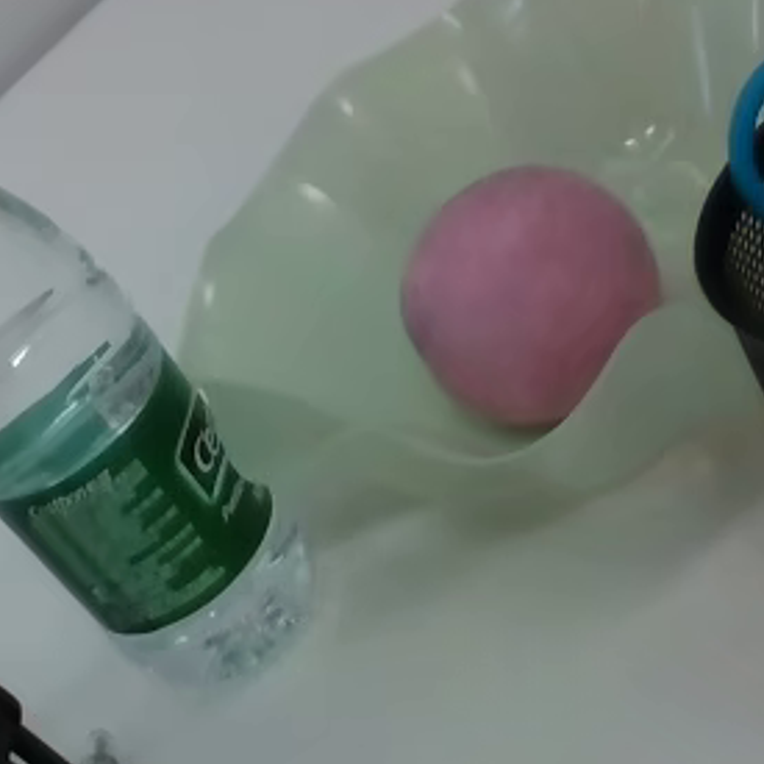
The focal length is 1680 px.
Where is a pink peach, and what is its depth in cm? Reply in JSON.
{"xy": [529, 290], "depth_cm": 40.9}
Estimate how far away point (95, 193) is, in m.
0.72
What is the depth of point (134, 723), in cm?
46.2
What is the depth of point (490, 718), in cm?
39.1
